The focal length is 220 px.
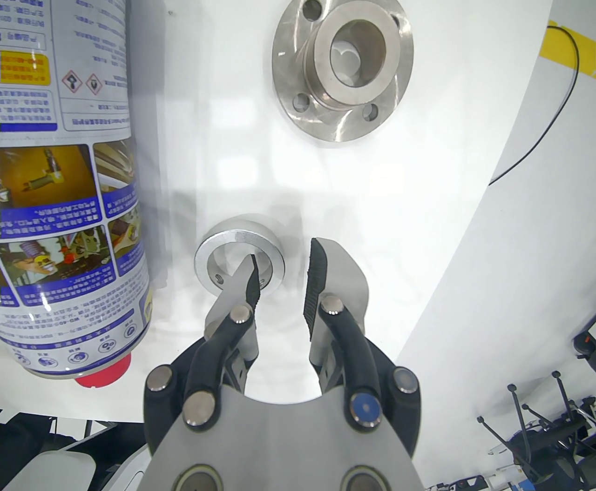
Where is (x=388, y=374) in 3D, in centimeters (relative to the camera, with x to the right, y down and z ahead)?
(2.8, 4.2, 6.9)

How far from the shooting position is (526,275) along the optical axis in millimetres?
935

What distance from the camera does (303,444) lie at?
5.4 cm

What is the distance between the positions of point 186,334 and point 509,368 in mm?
1805

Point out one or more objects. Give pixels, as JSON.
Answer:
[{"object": "small metal ring", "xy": [235, 236]}, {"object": "steel flange", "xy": [289, 69]}]

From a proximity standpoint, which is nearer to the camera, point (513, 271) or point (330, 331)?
point (330, 331)

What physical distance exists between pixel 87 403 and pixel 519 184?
117.9 cm

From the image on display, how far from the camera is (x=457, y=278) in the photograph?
883 millimetres

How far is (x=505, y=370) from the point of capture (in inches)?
48.18

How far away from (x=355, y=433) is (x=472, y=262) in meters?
1.035

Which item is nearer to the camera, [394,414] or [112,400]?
[394,414]

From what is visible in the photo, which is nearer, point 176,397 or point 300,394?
point 176,397

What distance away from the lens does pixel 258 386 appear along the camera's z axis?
215 mm

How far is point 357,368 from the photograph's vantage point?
0.065 meters

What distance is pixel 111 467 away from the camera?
0.436m

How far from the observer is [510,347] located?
1143 mm

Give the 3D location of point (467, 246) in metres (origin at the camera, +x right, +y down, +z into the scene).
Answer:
(0.625, 0.025, 0.815)

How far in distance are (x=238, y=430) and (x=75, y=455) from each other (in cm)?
66.0
